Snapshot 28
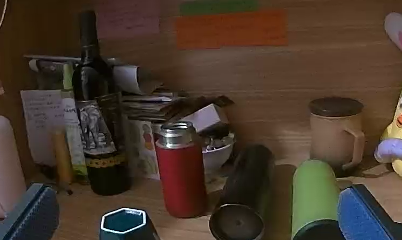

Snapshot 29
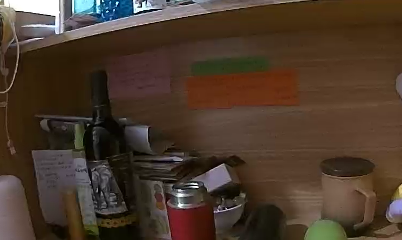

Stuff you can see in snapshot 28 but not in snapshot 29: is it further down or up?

Down

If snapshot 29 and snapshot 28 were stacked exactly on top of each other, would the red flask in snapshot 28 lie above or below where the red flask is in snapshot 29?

Above

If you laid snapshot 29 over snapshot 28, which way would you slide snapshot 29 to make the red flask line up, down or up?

Up

